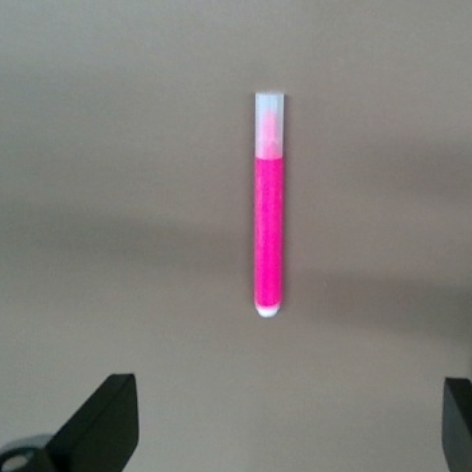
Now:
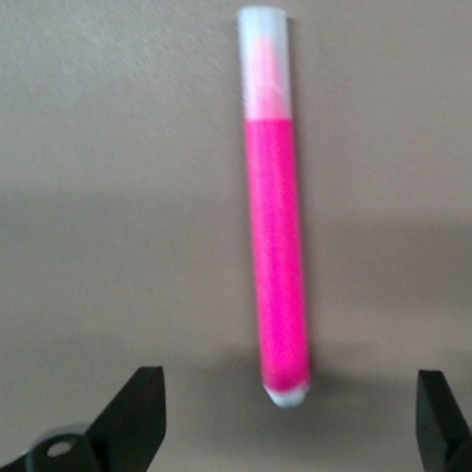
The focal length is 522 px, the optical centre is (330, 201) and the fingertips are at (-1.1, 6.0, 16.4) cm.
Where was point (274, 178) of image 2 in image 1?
[270, 192]
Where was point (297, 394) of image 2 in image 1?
[273, 310]
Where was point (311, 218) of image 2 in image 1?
[290, 214]
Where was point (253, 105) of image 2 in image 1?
[260, 150]
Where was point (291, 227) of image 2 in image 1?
[277, 220]
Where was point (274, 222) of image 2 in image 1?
[268, 216]
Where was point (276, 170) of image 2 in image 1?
[271, 187]
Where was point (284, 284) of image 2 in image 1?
[271, 250]
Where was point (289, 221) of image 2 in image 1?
[277, 216]
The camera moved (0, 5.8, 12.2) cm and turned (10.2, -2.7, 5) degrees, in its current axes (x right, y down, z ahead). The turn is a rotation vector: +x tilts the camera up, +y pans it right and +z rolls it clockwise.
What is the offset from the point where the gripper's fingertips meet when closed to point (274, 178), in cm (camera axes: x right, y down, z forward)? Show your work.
In image 1: (270, 192)
Lens distortion: small
With the camera's turn undone = (270, 192) rotated by (-10.2, 2.7, -5) degrees = (298, 290)
Disparity in y = 290 − 178 = 112 px
Pixels from centre = 290 − 201 = 89 px
Depth = (focal length × move down − pixels from centre × move ahead) ÷ disparity = (522 × 5.8 − 89 × 12.2) ÷ 112 = (3027.6 − 1085.8) ÷ 112 = 1941.8 ÷ 112 = 17.3 cm
Right of the camera = (x − centre x) × depth ÷ focal length = (274 − 330) × 17.3 ÷ 522 = -1.9 cm
Down from the camera = (y − centre y) × depth ÷ focal length = (178 − 201) × 17.3 ÷ 522 = -0.8 cm
Offset = (right, down, depth) − fingertips = (-1.9, -0.8, 17.3) − (-1.1, 6.0, 16.4) = (-0.8, -6.8, 0.9) cm
If I closed now, would that point be between the fingertips? no
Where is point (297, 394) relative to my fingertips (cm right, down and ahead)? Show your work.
In image 1: (273, 310)
Lens distortion: small, but there's too little parallax to triangulate reliably
Estimated depth ≈ 18.0 cm
Right of the camera = (x − centre x) × depth ÷ focal length = (297 − 330) × 18.0 ÷ 522 = -1.1 cm
Down from the camera = (y − centre y) × depth ÷ focal length = (394 − 201) × 18.0 ÷ 522 = 6.7 cm
Offset = (right, down, depth) − fingertips = (-1.1, 6.7, 18.0) − (-1.1, 6.0, 16.4) = (0.0, 0.7, 1.6) cm
If I closed now, would that point be between the fingertips? no
